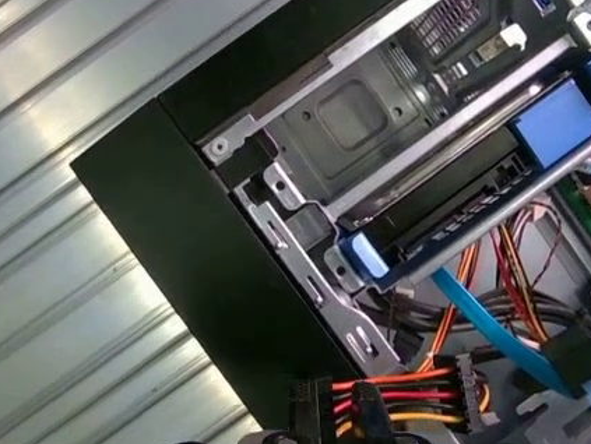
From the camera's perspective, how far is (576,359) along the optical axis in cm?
14.9

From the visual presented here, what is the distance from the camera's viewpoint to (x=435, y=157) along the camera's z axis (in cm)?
19.7

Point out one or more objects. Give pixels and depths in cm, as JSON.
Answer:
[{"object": "disk", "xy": [467, 197], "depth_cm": 19.5}]

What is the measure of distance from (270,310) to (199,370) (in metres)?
0.197

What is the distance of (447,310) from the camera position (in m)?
0.279

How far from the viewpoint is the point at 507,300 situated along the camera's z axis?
293 mm

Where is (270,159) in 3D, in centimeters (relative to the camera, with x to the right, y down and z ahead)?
(-0.8, -2.0, 17.7)

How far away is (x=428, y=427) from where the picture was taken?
172 mm

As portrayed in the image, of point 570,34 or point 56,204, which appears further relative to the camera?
point 56,204

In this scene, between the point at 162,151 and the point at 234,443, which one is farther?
the point at 234,443

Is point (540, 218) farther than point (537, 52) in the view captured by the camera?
Yes

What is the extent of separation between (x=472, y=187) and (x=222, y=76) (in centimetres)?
9.5

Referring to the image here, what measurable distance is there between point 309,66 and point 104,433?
0.939 ft

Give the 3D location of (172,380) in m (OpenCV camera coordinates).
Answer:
(-0.077, 0.100, 0.354)

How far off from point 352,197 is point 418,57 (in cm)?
17.8

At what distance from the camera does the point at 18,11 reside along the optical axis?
1.108ft

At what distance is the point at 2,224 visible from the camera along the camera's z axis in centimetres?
34.7

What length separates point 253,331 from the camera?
0.581 feet
